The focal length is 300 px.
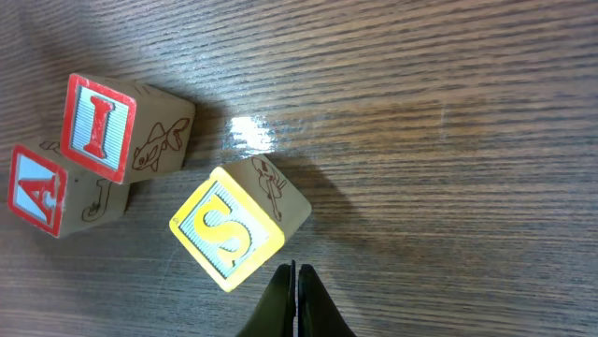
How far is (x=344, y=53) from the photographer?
101 millimetres

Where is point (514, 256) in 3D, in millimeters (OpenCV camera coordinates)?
(69, 28, 94)

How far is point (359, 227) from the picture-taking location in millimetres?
108

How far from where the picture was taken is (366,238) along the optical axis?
0.354 ft

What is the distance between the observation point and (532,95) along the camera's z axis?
8.6 cm

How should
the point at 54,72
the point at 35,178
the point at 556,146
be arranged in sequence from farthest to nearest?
the point at 54,72, the point at 35,178, the point at 556,146

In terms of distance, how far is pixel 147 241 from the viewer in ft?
0.460

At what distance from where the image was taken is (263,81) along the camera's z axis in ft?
0.364

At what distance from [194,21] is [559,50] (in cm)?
11.9

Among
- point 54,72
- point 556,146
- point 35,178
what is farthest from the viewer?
point 54,72

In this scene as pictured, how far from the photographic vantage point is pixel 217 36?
114 mm

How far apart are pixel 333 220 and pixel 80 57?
0.437 feet

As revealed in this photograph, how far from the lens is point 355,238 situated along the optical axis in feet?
0.358

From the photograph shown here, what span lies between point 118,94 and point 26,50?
0.315ft

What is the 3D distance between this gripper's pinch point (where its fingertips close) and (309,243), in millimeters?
22

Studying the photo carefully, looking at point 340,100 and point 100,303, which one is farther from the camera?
point 100,303

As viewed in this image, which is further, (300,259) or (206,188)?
(300,259)

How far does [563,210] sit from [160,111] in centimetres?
13.0

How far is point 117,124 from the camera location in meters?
0.097

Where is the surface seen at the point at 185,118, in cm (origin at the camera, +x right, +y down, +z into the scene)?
(-4.3, -1.9, 11.6)

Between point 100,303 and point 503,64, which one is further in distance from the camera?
point 100,303

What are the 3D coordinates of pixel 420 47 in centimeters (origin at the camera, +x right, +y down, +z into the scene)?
(3.9, -3.7, 9.3)

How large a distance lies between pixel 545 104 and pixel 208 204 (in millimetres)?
101

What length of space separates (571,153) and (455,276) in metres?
0.050

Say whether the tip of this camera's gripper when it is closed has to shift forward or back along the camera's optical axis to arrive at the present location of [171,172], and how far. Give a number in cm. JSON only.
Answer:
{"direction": "forward", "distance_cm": 2.7}

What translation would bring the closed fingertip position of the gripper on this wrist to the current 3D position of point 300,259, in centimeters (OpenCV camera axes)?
(0.2, 0.1, 2.3)

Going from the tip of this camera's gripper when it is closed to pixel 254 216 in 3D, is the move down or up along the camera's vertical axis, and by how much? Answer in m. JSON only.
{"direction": "up", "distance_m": 0.021}
